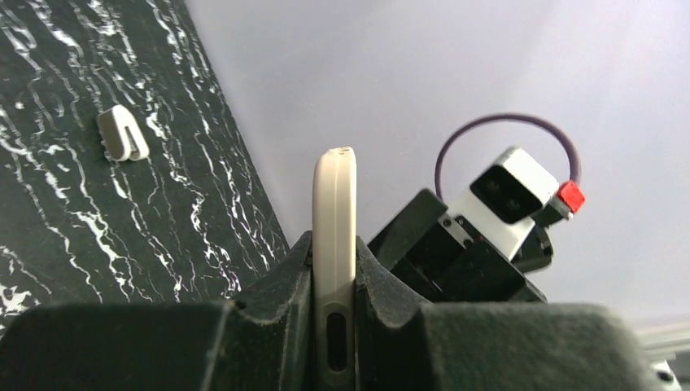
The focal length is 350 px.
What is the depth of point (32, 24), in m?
0.38
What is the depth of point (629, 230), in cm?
65.9
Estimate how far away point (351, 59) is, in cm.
69.1
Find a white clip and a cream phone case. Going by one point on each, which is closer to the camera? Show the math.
White clip: pixel (123, 133), depth ~ 41.5 cm
Cream phone case: pixel (334, 212), depth ~ 10.4 cm
Compare the depths: 10.4 < 41.5
Closer: cream phone case
